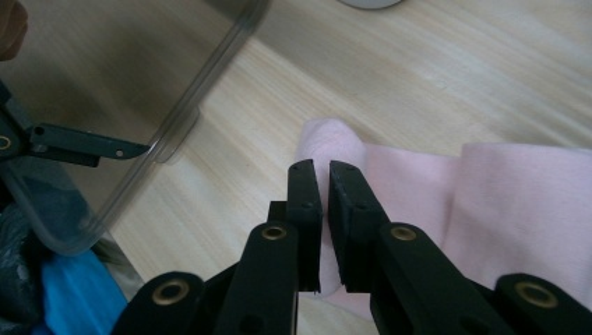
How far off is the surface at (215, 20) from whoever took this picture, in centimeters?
Roughly 19.6 centimeters
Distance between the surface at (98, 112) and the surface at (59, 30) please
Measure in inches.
Roughly 3.7 inches
